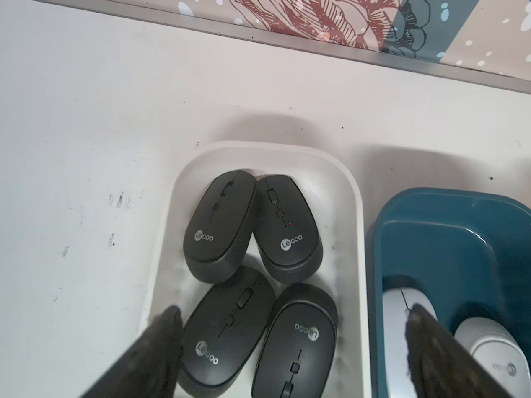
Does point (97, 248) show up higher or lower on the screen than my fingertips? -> In the photo, point (97, 248) appears higher than the fingertips.
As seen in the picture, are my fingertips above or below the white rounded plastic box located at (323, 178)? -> In the picture, the fingertips are below the white rounded plastic box located at (323, 178).
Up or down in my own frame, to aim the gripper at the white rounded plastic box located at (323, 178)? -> It's down.
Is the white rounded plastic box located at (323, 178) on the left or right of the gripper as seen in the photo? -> Looks like right.
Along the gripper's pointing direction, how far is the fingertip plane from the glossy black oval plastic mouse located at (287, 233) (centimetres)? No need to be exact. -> 14 centimetres or so.
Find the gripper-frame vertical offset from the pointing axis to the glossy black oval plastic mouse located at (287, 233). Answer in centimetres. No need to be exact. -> Move 9 centimetres down.
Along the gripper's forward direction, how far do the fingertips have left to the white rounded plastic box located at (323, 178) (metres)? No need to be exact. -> About 0.17 metres, forward only.
